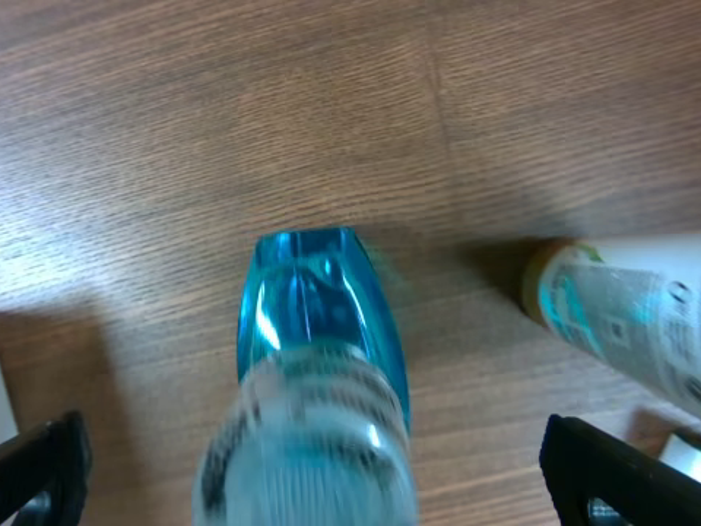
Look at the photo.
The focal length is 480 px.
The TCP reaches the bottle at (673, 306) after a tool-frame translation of 9 centimeters to the right, 1 centimeter up and 4 centimeters forward.
